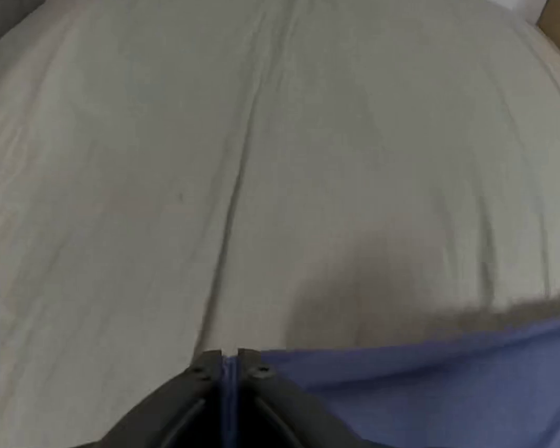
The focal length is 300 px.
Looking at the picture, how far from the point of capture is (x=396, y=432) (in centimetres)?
14.0

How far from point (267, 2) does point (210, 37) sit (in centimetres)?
12.6

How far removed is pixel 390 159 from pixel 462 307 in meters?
0.12

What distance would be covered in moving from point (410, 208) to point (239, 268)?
0.12 m

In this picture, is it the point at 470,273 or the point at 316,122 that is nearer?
the point at 470,273

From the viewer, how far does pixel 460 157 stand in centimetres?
22.6

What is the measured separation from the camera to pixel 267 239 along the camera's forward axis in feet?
0.59

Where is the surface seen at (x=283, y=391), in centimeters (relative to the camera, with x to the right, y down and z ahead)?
(0.2, 4.8, 7.7)

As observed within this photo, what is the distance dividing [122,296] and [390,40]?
1.254 feet

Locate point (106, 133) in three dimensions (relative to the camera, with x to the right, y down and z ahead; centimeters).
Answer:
(-14.0, -7.6, 20.9)

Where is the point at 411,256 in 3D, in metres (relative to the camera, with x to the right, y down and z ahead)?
(0.085, 0.020, 0.182)

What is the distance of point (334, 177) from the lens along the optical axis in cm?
20.3

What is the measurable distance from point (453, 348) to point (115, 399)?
0.20m

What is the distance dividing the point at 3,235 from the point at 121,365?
0.15 meters

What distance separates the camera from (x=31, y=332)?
0.14 metres

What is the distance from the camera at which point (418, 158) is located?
219 millimetres

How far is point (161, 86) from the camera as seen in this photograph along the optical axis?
237mm

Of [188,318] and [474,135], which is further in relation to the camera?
[474,135]

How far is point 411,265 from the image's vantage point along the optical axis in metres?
0.18

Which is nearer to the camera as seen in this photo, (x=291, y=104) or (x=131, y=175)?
(x=131, y=175)

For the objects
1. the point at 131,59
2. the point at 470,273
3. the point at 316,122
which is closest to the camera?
the point at 470,273

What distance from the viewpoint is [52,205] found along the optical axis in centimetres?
17.6

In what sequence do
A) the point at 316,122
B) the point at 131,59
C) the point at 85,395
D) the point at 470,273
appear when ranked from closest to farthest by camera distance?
the point at 85,395 → the point at 470,273 → the point at 316,122 → the point at 131,59
